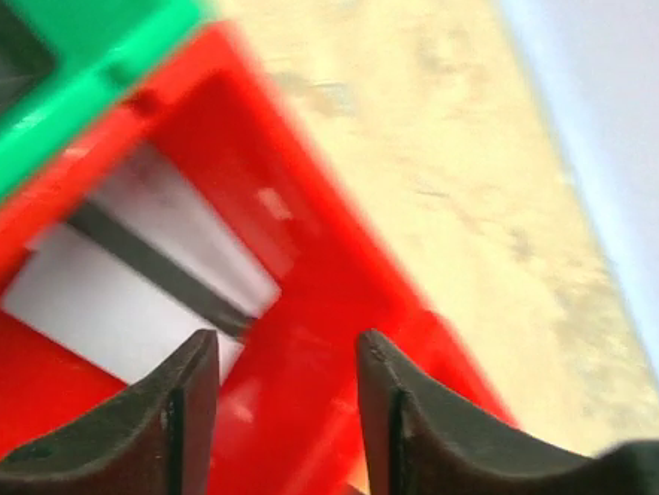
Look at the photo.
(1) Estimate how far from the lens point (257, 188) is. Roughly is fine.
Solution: 20 centimeters.
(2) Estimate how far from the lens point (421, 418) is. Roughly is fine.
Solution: 9 centimeters.
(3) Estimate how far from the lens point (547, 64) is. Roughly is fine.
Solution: 40 centimeters.
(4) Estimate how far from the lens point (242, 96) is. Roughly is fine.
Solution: 17 centimeters.
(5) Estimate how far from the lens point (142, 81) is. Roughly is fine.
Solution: 15 centimeters.
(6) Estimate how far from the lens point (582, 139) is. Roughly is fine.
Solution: 42 centimeters.
